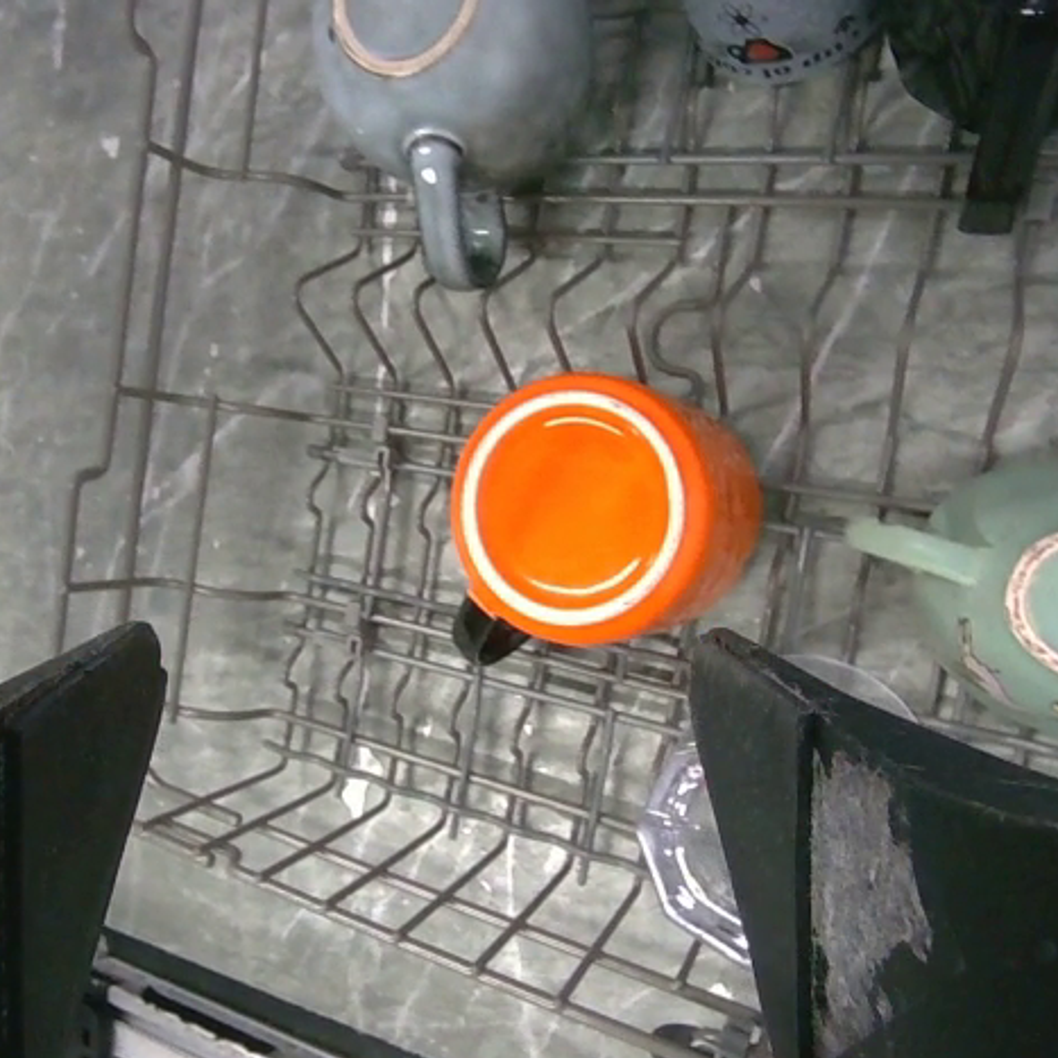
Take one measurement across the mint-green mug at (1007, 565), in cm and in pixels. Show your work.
True span ≈ 7.7 cm
Edge pixels: (1007, 461), (1007, 714)
Span in the image = 714 - 461 = 253 px
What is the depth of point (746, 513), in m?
0.299
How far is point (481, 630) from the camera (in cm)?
31.8
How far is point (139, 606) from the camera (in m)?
0.482
